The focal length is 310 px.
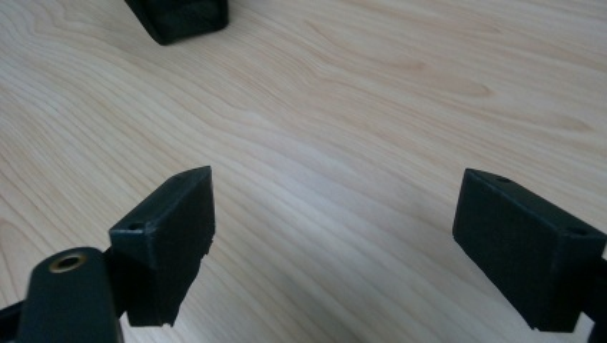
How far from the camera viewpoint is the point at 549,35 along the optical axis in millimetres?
207

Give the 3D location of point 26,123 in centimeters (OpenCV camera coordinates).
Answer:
(-17.8, -3.1, 19.9)

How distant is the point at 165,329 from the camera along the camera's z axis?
0.12 m

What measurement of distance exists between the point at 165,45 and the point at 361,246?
0.21 metres

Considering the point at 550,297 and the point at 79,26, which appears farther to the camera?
the point at 79,26

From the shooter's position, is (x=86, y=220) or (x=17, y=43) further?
(x=17, y=43)

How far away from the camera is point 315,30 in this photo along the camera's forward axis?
0.760 feet

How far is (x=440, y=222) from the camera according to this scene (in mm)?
138

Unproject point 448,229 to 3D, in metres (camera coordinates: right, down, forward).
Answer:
(0.064, 0.026, 0.136)

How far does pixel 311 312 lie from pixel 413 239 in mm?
53

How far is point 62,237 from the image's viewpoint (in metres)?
0.15

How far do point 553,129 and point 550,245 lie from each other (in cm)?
13.1

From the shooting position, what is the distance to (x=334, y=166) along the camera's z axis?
16.0cm

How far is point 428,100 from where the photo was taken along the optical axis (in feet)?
0.59

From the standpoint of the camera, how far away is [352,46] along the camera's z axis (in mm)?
216

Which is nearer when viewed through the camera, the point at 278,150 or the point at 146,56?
the point at 278,150

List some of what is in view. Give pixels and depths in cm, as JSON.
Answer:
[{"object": "black pouch", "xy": [179, 17], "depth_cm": 22.2}]

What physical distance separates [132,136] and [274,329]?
0.454 feet
